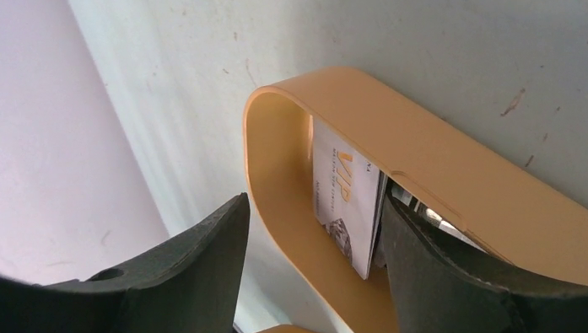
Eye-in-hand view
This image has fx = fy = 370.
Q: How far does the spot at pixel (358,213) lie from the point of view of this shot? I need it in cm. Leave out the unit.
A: 16.6
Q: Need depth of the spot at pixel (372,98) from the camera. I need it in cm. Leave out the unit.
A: 13.9
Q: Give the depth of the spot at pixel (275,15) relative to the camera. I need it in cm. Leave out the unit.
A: 19.2
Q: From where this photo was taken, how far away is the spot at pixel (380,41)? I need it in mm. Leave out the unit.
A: 142
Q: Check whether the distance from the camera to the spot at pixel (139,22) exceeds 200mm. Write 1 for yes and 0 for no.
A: 1
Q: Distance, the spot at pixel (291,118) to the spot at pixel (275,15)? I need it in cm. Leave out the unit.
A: 5.8
